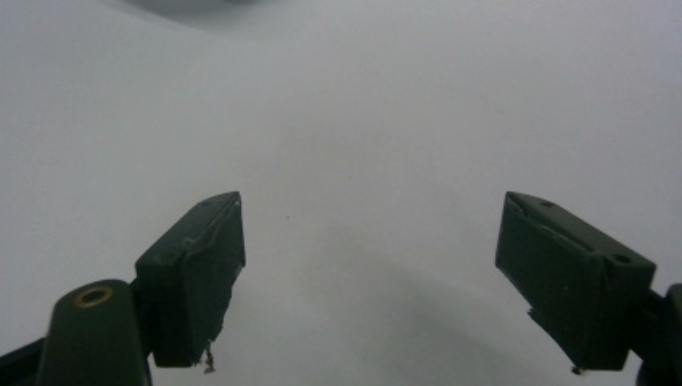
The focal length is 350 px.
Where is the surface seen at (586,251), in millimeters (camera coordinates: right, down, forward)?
(47, 11, 66)

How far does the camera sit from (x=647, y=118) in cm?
18.5

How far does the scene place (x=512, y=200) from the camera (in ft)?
0.290

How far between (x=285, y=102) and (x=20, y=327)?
137mm

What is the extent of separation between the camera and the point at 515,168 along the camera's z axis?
0.537 feet

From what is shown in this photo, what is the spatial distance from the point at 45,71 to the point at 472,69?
0.234 m

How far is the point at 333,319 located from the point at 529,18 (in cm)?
23.3

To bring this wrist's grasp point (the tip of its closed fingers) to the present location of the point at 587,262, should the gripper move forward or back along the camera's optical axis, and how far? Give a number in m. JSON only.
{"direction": "back", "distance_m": 0.047}

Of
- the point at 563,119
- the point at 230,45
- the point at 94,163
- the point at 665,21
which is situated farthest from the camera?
the point at 665,21

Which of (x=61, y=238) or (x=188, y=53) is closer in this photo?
(x=61, y=238)

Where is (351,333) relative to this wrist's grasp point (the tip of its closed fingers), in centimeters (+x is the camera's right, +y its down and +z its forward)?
(-0.5, 4.3, 1.0)

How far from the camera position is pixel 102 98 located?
17.7 centimetres

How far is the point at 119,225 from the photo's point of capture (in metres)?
0.140

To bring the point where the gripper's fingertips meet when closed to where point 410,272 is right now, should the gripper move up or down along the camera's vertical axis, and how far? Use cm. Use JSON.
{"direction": "down", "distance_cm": 2.4}

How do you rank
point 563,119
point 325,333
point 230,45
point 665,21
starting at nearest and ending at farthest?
point 325,333 → point 563,119 → point 230,45 → point 665,21

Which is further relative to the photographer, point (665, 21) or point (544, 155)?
point (665, 21)

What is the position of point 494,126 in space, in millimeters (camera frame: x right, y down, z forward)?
(78, -34, 177)

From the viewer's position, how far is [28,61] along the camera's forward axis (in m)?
0.190

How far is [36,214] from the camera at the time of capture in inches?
5.55

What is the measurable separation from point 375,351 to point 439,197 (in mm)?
70

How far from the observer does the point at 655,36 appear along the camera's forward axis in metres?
0.228

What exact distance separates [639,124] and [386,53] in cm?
14.0

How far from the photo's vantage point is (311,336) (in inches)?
4.77

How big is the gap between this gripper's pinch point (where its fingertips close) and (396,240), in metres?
0.035

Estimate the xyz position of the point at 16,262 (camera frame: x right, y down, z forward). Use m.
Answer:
(-0.121, 0.026, 0.130)

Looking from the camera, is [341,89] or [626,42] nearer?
[341,89]

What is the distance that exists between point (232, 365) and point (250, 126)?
0.106m
